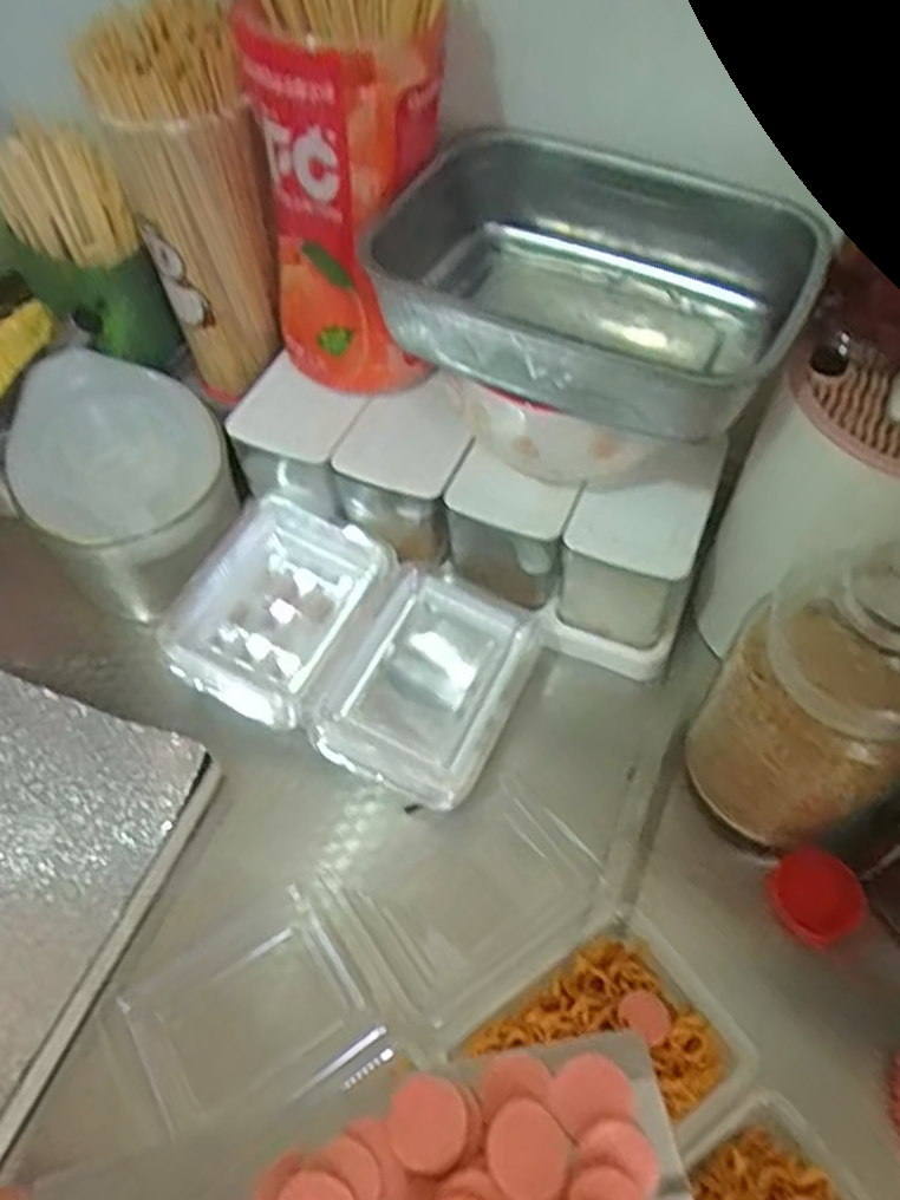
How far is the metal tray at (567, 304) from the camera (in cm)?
39.2
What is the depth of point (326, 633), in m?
0.457
